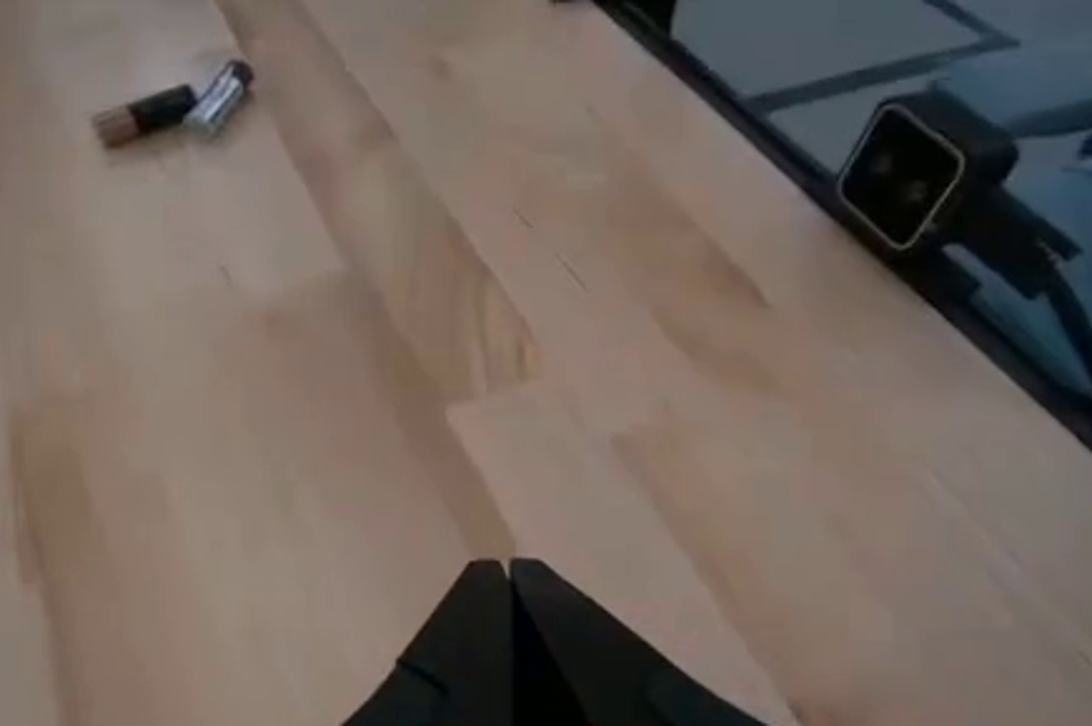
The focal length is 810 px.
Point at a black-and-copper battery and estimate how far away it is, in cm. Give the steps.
Location: (161, 111)
Opposite edges: (99, 133), (195, 99)
Apparent size = sqrt((195 - 99)^2 + (133 - 99)^2) = 102 px
Physical size: about 4.7 cm
Distance = focal length * physical size / apparent size = 810 * 4.7 / 102 = 37.3 cm
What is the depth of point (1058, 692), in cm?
22.4
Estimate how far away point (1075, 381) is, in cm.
28.7
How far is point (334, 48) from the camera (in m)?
0.424
